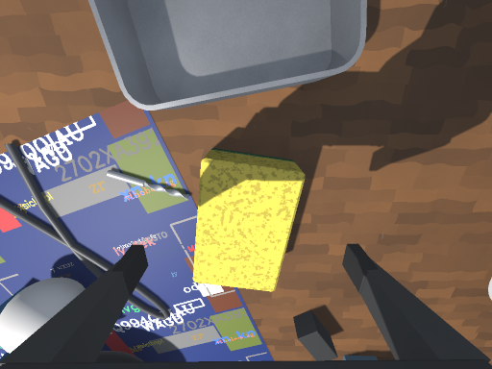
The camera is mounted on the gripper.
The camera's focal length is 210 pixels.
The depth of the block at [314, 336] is 8 in.
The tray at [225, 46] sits 5 in from the camera.
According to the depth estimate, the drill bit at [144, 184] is 6 in from the camera.
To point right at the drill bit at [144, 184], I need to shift 3 in to the left and 0 in up.
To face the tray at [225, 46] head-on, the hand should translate 0 in to the left and 4 in up.
